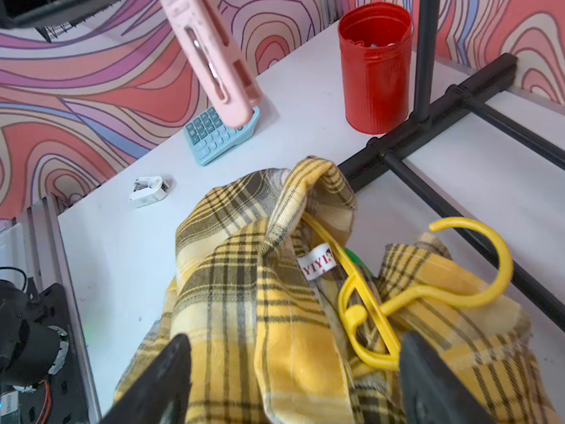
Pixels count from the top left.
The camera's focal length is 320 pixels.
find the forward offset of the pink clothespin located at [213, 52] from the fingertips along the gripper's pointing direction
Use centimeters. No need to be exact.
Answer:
approximately 6 centimeters
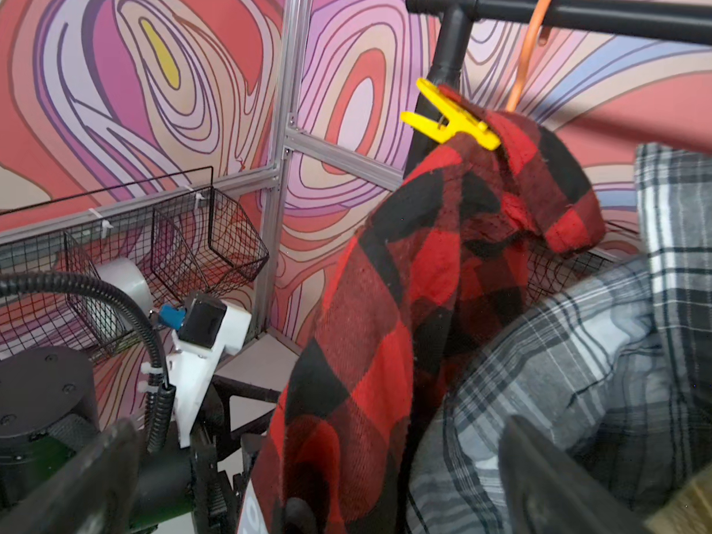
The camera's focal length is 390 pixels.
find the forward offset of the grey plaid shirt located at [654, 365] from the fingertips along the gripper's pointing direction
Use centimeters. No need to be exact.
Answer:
approximately 8 centimeters
